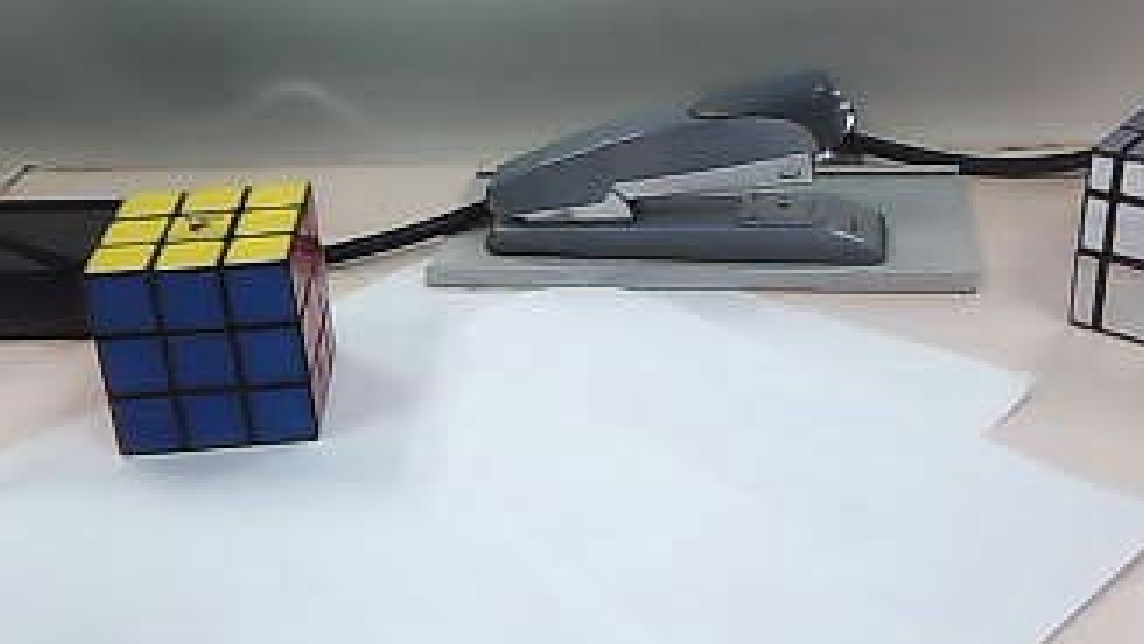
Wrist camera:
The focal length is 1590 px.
Taking image rows numbered from the top, is the row of the grey stapler minus the row of the colourful cube at pixel (204, 281) negative or positive?
=> negative
In a horizontally flipped copy of this photo, which side of the colourful cube at pixel (204, 281) would the grey stapler be on: left or right?
=> left
Reading the photo right to left like a line of Arabic text, do you come to the colourful cube at pixel (204, 281) after or before the photo's centre?
=> after
